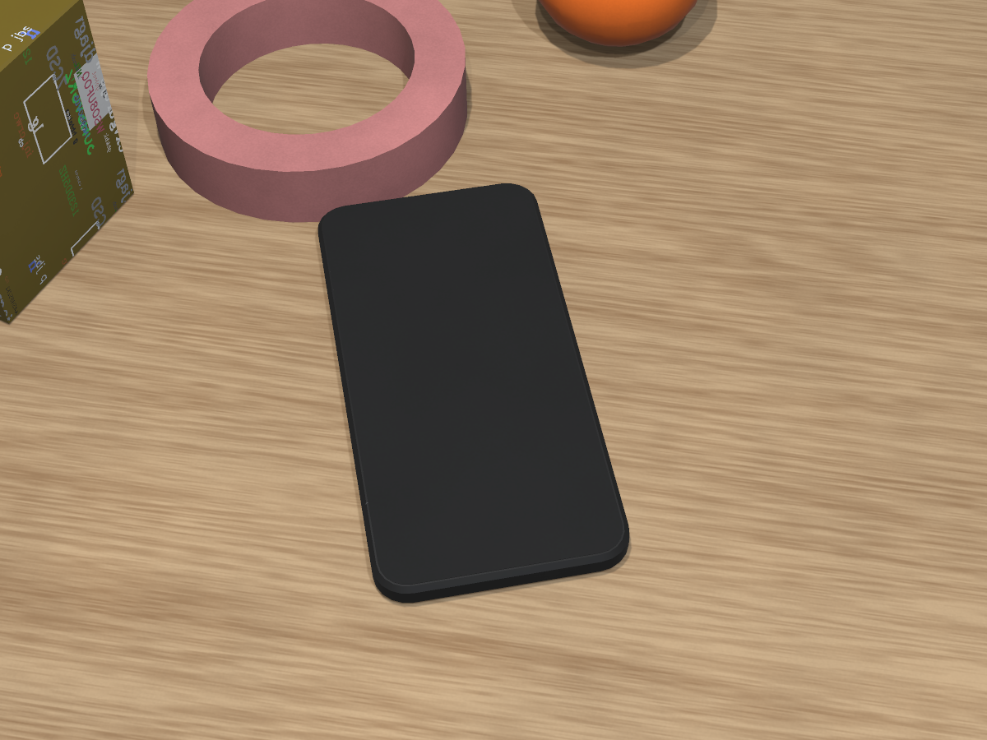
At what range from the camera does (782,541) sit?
18.41 inches

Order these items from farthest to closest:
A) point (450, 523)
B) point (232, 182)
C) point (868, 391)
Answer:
1. point (232, 182)
2. point (868, 391)
3. point (450, 523)

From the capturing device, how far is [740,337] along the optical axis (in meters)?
0.516

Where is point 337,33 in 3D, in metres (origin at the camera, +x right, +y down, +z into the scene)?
(-0.058, -0.126, 0.605)

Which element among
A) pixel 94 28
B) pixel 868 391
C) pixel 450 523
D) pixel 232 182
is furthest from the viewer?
pixel 94 28

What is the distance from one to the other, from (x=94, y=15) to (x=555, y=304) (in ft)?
0.771

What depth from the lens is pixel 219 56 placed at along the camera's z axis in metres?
0.587

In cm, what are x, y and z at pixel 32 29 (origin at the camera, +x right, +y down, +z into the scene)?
(-13.8, -10.2, 48.5)

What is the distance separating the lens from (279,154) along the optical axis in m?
0.538

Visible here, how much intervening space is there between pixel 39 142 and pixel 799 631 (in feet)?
0.898

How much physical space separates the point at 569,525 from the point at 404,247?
0.397ft

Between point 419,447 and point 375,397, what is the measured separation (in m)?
0.024

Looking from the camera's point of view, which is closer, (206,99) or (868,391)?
(868,391)

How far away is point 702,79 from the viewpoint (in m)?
0.594

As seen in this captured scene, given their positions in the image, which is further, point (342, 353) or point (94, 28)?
point (94, 28)

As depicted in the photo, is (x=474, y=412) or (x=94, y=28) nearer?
(x=474, y=412)

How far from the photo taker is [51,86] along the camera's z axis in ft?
1.633

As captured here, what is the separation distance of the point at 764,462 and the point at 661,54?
0.188m

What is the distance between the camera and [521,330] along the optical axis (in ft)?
1.668

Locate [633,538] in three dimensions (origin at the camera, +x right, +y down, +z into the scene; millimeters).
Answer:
(41, 49, 469)

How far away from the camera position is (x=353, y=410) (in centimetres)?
49.0

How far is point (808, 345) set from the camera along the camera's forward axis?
0.513 m

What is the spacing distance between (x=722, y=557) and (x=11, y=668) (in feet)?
0.662
